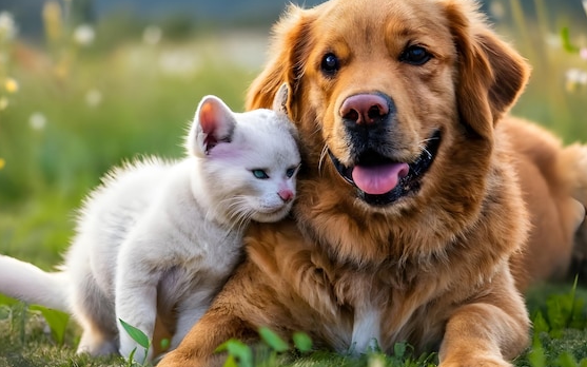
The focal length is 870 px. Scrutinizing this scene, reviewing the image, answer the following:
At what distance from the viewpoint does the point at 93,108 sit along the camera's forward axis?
7.78 meters

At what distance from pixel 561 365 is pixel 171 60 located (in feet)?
20.5

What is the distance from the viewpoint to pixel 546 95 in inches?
290

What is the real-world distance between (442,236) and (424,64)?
645 mm

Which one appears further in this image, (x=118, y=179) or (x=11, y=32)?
(x=11, y=32)

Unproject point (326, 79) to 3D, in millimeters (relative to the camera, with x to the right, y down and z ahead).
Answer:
(123, -391, 3268)

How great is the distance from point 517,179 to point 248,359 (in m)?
1.79

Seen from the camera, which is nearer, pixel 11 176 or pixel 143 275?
pixel 143 275

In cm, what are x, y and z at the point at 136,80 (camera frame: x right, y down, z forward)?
(-150, -98, 830)

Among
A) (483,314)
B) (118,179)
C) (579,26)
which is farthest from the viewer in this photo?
(579,26)

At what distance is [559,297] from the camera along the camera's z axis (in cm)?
394

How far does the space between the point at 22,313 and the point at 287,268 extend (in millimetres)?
1266

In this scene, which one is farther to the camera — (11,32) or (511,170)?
(11,32)

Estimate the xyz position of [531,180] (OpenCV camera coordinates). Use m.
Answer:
(1.22, -0.01, 4.44)

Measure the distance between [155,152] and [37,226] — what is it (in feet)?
3.69

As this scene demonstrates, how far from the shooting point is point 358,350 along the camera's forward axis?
3.24 meters

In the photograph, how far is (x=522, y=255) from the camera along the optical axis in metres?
3.95

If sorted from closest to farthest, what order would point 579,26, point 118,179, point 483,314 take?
point 483,314 < point 118,179 < point 579,26

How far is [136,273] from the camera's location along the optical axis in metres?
3.20

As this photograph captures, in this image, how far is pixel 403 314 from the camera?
128 inches

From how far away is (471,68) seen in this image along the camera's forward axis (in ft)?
10.8

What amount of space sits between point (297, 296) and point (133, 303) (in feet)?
1.99

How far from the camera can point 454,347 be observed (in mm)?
2969
